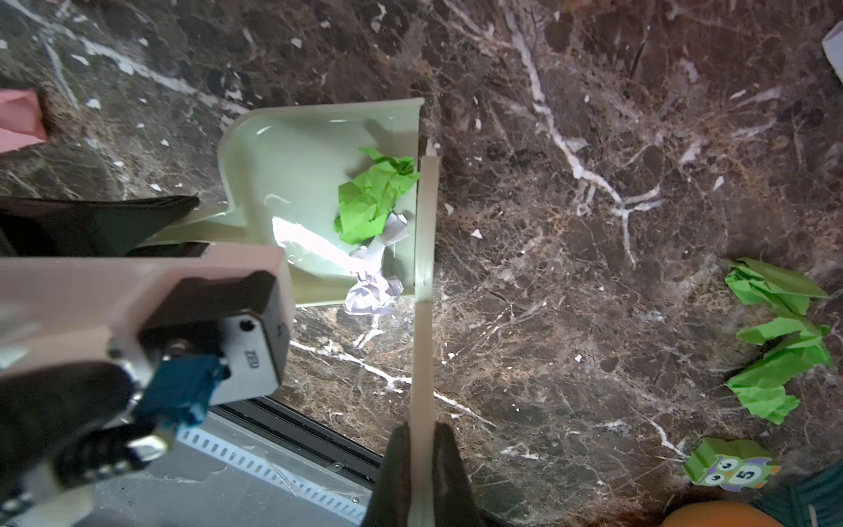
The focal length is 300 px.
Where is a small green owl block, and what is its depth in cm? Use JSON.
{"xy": [733, 465], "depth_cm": 29.4}
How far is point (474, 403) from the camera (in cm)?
29.9
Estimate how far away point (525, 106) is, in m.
0.186
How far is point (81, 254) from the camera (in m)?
0.110
